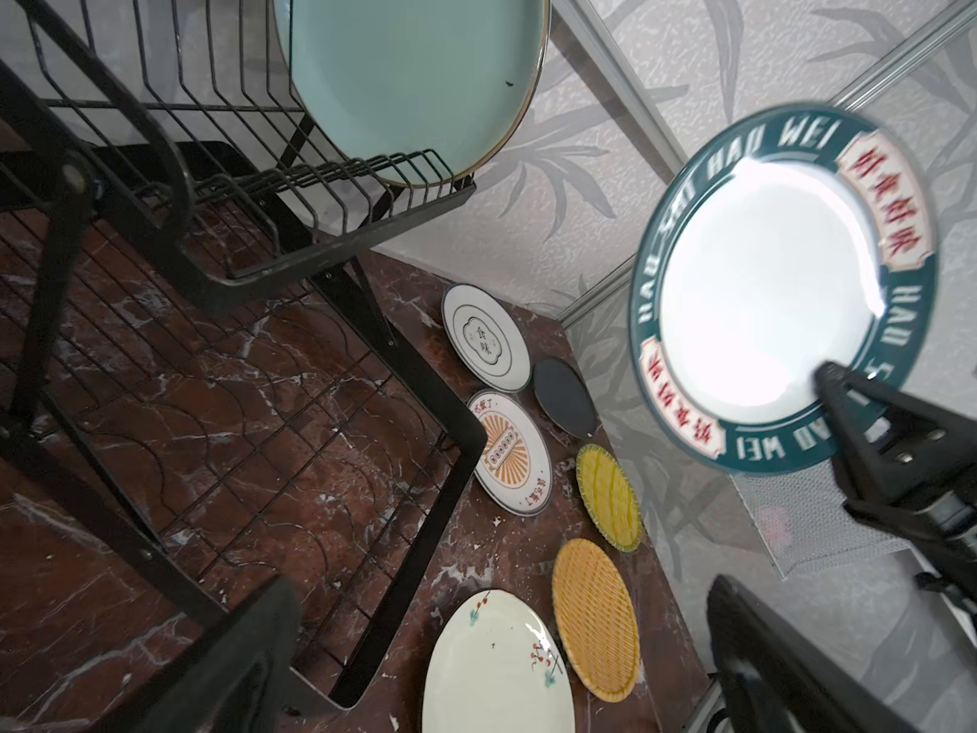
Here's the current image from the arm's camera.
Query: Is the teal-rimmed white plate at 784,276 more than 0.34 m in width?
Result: Nope.
